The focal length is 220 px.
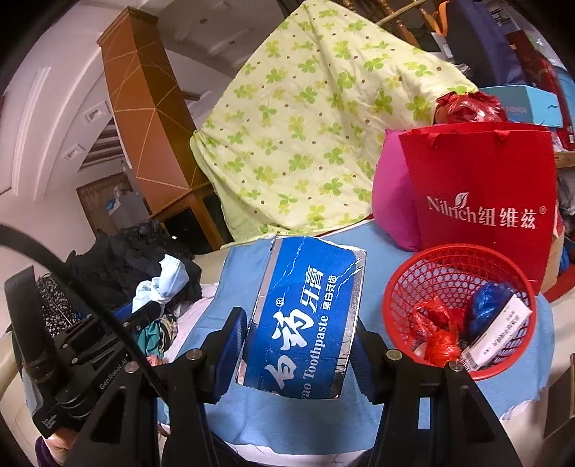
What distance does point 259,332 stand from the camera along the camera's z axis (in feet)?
0.335

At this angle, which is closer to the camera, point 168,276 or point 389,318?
point 168,276

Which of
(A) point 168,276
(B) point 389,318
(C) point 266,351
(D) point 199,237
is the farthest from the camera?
(D) point 199,237

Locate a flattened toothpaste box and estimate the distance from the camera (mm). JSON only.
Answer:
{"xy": [306, 316], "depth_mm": 102}

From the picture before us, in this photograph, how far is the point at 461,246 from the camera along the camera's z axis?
11.66 inches

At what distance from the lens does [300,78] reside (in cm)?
92.7

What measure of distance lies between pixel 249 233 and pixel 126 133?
111.9cm

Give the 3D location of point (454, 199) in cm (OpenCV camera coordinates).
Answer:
(31.0, -10.2, 32.7)

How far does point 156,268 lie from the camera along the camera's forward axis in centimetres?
74.7

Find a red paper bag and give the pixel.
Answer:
(482,187)

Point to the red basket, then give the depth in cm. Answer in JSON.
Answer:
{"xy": [456, 259], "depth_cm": 30.9}

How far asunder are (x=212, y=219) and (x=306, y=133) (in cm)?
73.1

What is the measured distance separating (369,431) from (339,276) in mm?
311

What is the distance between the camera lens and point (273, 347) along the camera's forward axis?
97 millimetres

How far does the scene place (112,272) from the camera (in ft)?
2.504

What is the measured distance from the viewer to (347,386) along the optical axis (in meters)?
0.324

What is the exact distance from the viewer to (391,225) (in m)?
0.627

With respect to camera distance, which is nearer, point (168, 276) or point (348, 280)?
point (348, 280)

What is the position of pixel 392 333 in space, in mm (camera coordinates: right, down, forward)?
(124, 99, 239)

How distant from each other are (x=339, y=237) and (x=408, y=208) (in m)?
0.379
